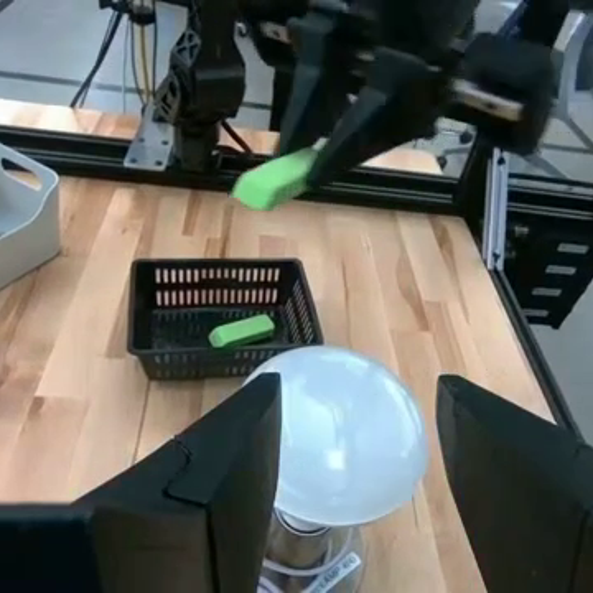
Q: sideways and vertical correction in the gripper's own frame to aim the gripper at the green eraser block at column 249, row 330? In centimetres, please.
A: left 6.6 / down 13.0
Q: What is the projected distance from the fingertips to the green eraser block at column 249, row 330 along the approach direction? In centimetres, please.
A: 34.0
